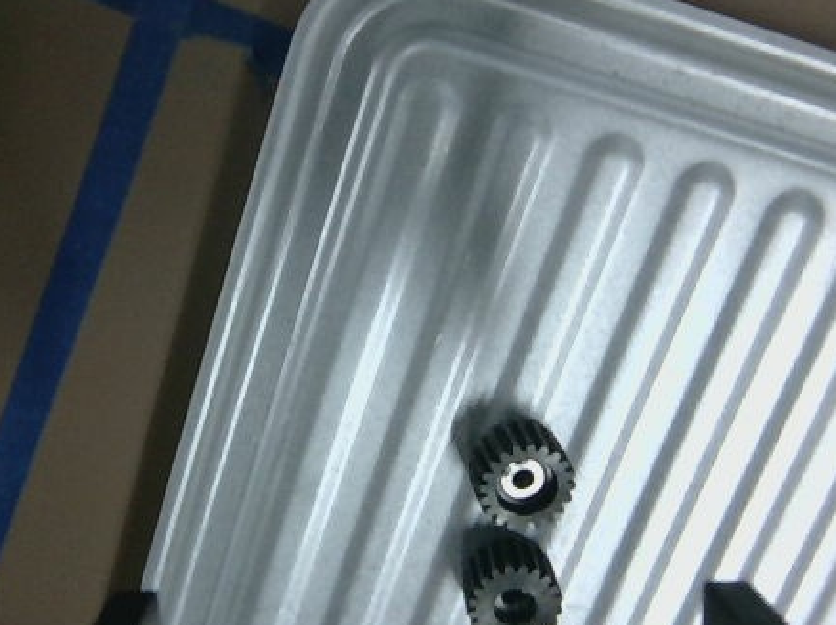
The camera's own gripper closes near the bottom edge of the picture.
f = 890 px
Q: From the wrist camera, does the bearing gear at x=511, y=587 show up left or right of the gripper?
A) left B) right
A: B
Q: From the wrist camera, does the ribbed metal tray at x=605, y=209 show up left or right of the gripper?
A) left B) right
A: B
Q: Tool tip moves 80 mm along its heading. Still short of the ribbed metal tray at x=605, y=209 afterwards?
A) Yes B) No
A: B
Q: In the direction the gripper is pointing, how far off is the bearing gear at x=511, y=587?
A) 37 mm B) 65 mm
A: A
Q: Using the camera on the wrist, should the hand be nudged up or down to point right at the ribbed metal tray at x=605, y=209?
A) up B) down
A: A
